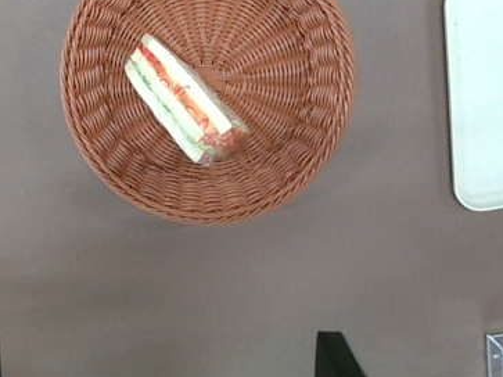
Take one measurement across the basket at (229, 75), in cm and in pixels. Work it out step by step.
Physical size ≈ 29.0 cm
Opposite edges: (61, 65), (353, 84)
Apparent size = sqrt((353 - 61)^2 + (84 - 65)^2) = 293 px
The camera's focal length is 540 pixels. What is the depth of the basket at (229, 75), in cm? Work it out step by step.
Depth = focal length * physical size / apparent size = 540 * 29.0 / 293 = 53.4 cm
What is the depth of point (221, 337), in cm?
66.0
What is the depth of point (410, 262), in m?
0.64
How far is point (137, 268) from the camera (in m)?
0.64
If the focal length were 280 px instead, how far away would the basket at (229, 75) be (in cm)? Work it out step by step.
Depth = focal length * physical size / apparent size = 280 * 29.0 / 293 = 27.7 cm
